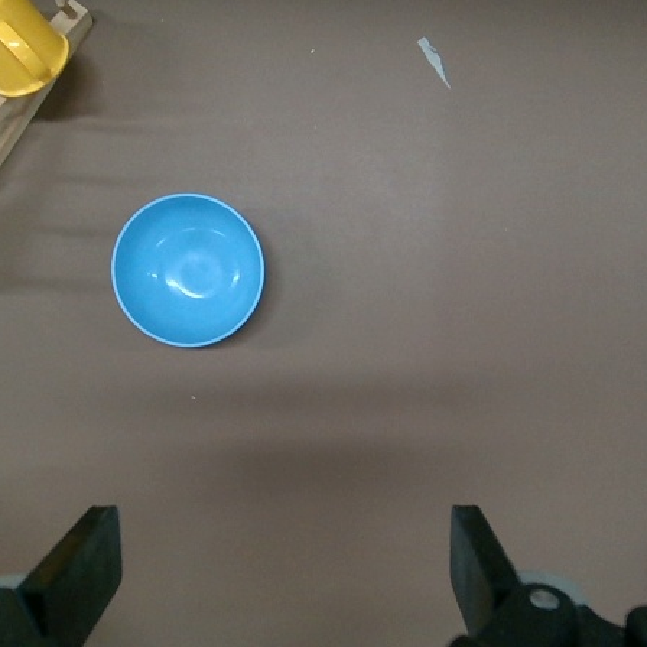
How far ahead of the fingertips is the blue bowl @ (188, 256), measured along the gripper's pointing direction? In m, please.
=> 0.374
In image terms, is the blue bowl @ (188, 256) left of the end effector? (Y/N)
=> Y
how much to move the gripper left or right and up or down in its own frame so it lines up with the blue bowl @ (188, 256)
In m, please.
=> left by 0.117, up by 0.078
